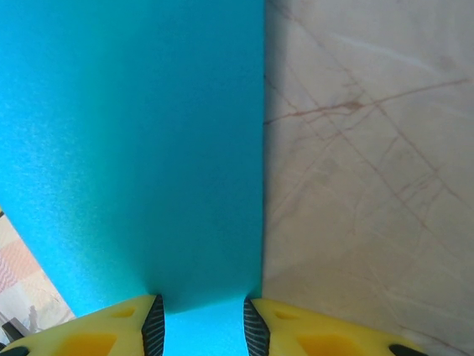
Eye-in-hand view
For the jaws to point directly at the doubled teal sheet seen at (101, 105), the camera frame direction is up.
The axial distance from the jaws to the doubled teal sheet seen at (101, 105) is 0.8 cm.
The horizontal offset in the image from the tool tip to the doubled teal sheet seen at (101, 105) is 2.4 cm to the left.
